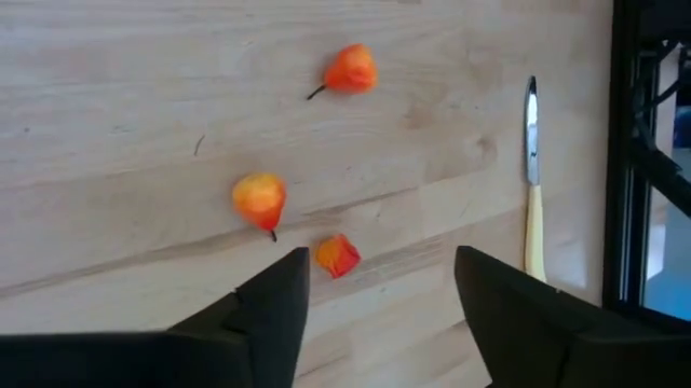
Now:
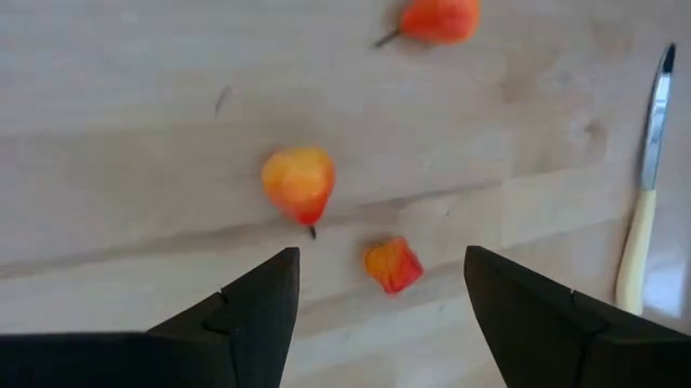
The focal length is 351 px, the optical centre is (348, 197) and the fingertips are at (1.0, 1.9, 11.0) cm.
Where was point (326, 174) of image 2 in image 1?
[280, 190]
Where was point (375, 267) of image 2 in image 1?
[323, 259]
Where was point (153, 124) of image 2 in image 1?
[148, 165]
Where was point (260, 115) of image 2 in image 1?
[228, 153]
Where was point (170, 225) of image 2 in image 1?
[163, 239]
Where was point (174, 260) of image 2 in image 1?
[169, 265]
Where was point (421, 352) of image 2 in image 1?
[371, 328]
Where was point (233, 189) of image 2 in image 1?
[210, 208]
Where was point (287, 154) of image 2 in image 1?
[250, 178]
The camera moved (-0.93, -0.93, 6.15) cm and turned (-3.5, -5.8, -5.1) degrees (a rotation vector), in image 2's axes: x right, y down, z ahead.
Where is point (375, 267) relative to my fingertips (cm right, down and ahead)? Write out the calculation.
Same point in image 1: (323, 259)
Lens distortion: small
Without the rotation = (323, 259) rotated by (3.5, 5.8, 5.1) degrees = (354, 236)
Disparity in y = 236 - 267 = -31 px
Pixels from centre = 236 - 197 = 39 px
Depth = (focal length * move down - pixels from centre * move ahead) / disparity = (351 * (-0.93) - 39 * 6.15) / (-31) = (-326.43 - 239.85) / (-31) = -566.28 / (-31) = 18.3 cm
Right of the camera = (x - centre x) * depth / focal length = (375 - 348) * 18.3 / 351 = 1.4 cm
Down from the camera = (y - centre y) * depth / focal length = (267 - 197) * 18.3 / 351 = 3.6 cm
Offset = (right, down, depth) - fingertips = (1.4, 3.6, 18.3) - (1.0, 1.9, 11.0) = (0.4, 1.7, 7.3) cm
If I closed now, would that point be between the fingertips? no
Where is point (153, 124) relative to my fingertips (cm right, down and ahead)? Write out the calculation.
Same point in image 1: (148, 165)
Lens distortion: small
Without the rotation = (148, 165) rotated by (3.5, 5.8, 5.1) degrees = (195, 130)
Disparity in x = 195 - 153 = 42 px
Pixels from centre = 195 - 348 = -153 px
Depth = (focal length * move right - pixels from centre * move ahead) / disparity = (351 * (-0.93) - (-153) * 6.15) / 42 = (-326.43 - (-940.95)) / 42 = 614.52 / 42 = 14.6 cm
Right of the camera = (x - centre x) * depth / focal length = (153 - 348) * 14.6 / 351 = -8.1 cm
Down from the camera = (y - centre y) * depth / focal length = (124 - 197) * 14.6 / 351 = -3.0 cm
Offset = (right, down, depth) - fingertips = (-8.1, -3.0, 14.6) - (1.0, 1.9, 11.0) = (-9.1, -4.9, 3.6) cm
If I closed now, would that point be between the fingertips? no
